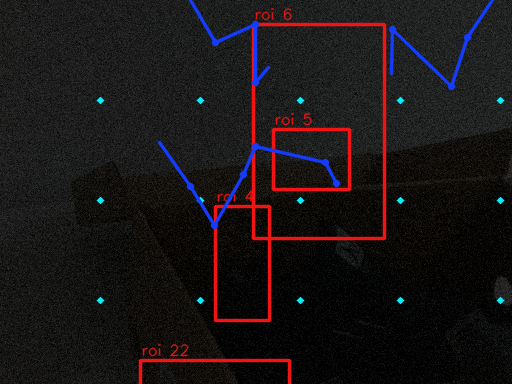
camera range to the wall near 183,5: 771 millimetres
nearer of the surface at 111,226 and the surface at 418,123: the surface at 111,226
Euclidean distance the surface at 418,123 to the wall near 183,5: 346 millimetres
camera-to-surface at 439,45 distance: 936 millimetres
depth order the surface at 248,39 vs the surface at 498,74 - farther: the surface at 498,74
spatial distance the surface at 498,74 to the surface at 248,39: 337 millimetres
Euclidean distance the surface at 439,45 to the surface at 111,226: 408 millimetres
